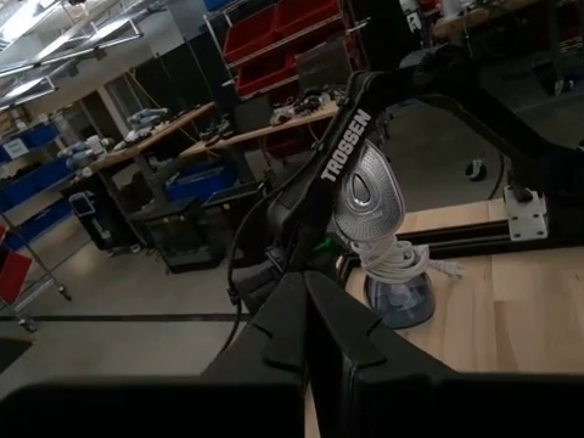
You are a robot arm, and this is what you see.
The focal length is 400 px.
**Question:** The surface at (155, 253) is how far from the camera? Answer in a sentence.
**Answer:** From the viewpoint of this photo, the surface at (155, 253) is 3.85 metres away.

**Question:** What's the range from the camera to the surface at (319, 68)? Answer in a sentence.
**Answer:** The distance from the camera to the surface at (319, 68) is 3.16 metres.

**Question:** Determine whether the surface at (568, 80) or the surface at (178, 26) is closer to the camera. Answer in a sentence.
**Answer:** In the depth comparison of the surface at (568, 80) and the surface at (178, 26), the closer one is the surface at (568, 80).

